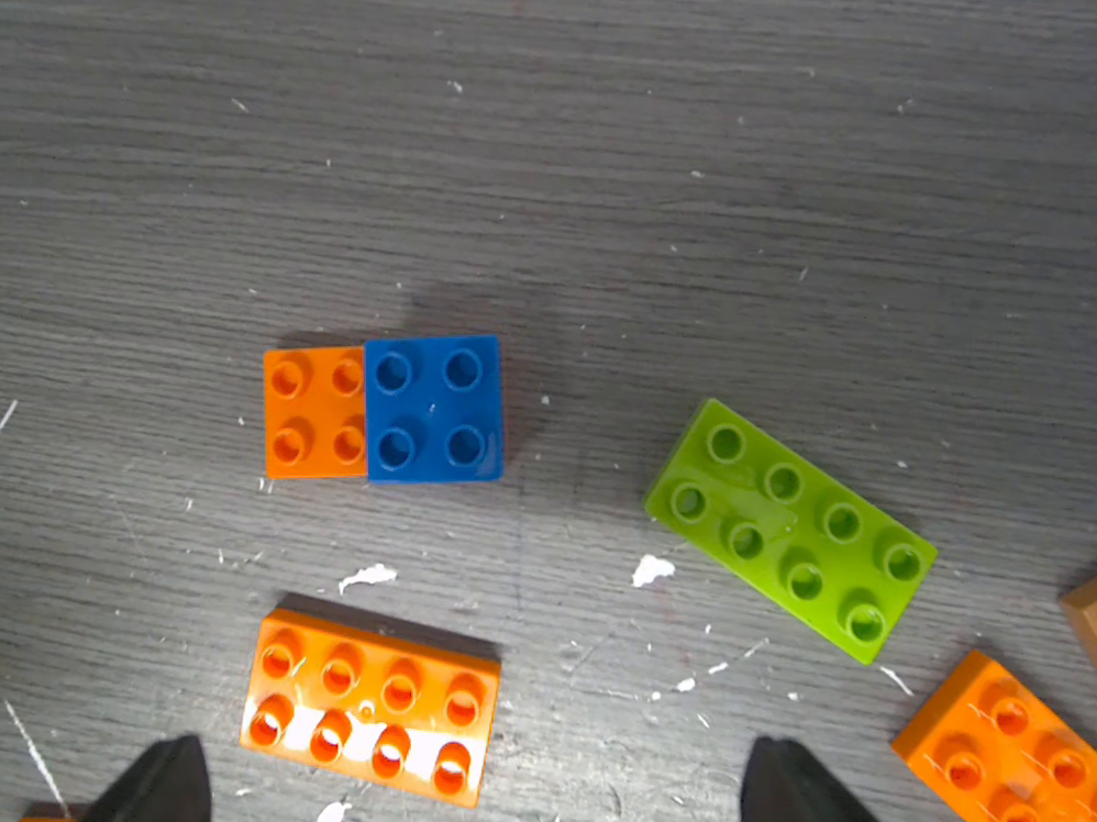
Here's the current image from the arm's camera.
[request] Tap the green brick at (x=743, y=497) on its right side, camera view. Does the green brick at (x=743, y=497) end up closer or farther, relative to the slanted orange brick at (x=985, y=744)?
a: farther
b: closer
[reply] a: farther
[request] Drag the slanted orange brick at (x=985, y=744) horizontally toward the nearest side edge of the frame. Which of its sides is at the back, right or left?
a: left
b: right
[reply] a: left
